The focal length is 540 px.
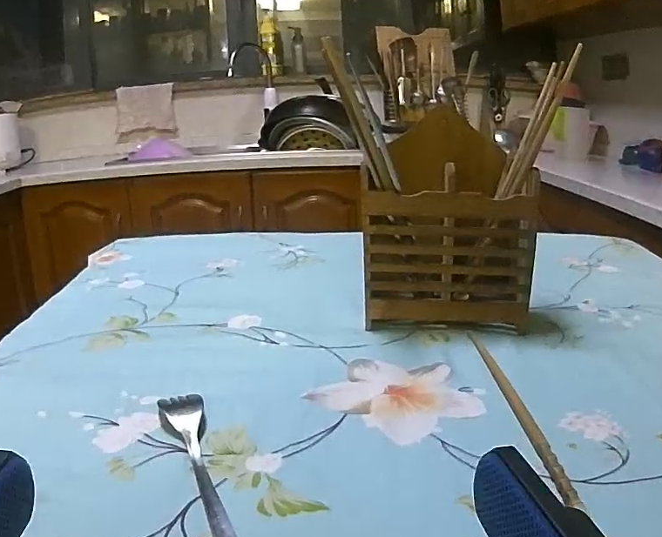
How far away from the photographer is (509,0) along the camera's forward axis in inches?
72.55

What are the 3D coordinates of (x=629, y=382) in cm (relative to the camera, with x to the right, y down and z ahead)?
(22.4, 7.9, 34.8)

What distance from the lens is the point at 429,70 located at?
1.736 meters

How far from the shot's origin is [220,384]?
13.97 inches

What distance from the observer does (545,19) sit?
64.25 inches

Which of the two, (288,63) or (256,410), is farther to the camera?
(288,63)

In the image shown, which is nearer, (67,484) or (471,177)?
(67,484)

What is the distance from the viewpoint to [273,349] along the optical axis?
408 millimetres

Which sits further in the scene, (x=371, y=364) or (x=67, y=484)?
(x=371, y=364)

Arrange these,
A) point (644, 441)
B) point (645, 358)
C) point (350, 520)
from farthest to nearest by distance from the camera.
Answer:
point (645, 358), point (644, 441), point (350, 520)

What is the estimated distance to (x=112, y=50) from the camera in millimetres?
1973

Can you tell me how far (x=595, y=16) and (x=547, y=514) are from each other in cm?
179.8

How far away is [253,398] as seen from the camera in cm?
33.7

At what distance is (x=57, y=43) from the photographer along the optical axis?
1.936 m

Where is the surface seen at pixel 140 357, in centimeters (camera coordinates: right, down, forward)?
(-14.4, 6.8, 38.8)

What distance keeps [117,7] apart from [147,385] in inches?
83.06

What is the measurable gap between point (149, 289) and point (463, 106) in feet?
5.072

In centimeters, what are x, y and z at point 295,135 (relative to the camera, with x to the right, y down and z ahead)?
(-9.7, -38.9, 153.4)

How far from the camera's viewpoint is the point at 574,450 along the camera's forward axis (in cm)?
27.7

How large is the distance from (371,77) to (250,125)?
0.481 meters

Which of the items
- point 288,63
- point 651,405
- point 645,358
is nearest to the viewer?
point 651,405

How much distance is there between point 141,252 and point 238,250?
0.132 metres

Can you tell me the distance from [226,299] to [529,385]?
29.5 centimetres
